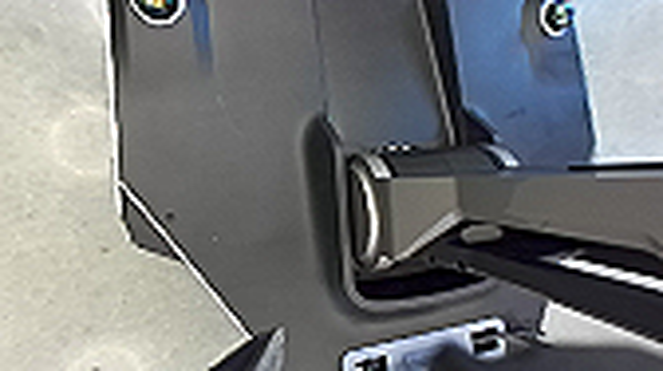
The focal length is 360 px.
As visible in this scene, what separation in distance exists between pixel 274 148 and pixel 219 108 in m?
0.073

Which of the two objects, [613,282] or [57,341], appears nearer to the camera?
[613,282]

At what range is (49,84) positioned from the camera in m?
0.615

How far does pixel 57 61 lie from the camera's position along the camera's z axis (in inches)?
24.04

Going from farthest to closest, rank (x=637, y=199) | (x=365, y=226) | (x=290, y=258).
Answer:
1. (x=290, y=258)
2. (x=365, y=226)
3. (x=637, y=199)

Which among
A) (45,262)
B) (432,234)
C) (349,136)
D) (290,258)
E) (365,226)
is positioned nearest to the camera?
(432,234)

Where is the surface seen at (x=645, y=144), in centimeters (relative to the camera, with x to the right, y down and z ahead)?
(90.2, -12.0, 102.7)

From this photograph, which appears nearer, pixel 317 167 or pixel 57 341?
pixel 317 167

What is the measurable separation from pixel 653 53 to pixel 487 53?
903 millimetres

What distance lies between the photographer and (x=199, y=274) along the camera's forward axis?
0.363m

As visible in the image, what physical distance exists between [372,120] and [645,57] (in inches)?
41.01

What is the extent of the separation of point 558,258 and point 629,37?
1124mm

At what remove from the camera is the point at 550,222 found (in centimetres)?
20.0

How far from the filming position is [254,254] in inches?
15.06

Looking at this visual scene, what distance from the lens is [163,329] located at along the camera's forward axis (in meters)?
0.667

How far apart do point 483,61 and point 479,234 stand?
0.319 m

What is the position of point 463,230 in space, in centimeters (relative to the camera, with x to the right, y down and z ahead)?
(10.4, 3.6, 28.1)

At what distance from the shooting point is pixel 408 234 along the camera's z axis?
31.3 cm

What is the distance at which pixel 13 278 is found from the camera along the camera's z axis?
23.62 inches

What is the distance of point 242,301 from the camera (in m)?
0.376

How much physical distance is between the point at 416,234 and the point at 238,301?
0.200m

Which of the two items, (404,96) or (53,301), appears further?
(53,301)

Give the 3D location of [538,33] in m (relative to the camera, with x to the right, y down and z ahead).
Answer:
(0.306, -0.225, 0.529)
